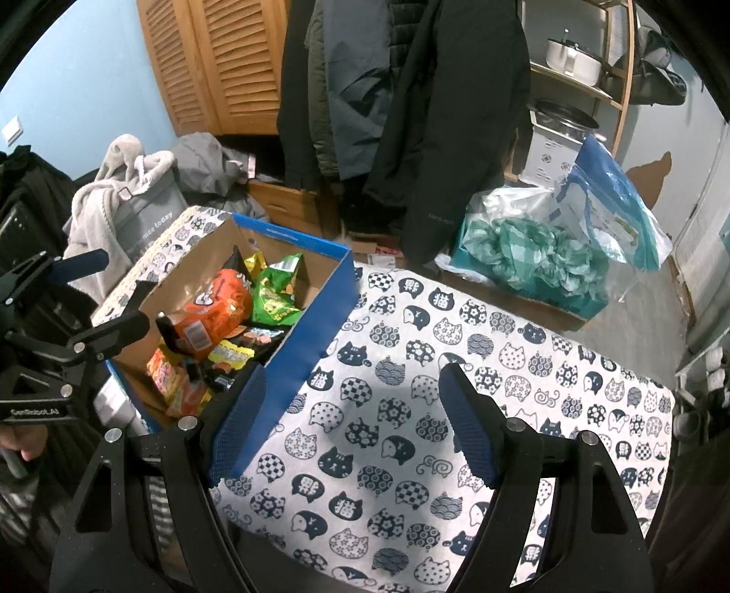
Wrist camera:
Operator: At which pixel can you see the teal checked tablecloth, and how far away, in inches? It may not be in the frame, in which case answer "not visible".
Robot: not visible
Operator: what is distance of the spot at pixel (x=234, y=316) to the camera
(in inches) Digits only.
Robot: 12.1
Operator: I'm checking: the spot at pixel (x=293, y=423) further than 5 in from the camera? Write 1 for yes and 0 for no.
Robot: 1
Operator: dist the spot at pixel (x=469, y=411) to the bare cat-print tablecloth at (x=524, y=365), in inches? Digits only. It may not be in the frame, in which case answer "not visible".
Robot: 13.0
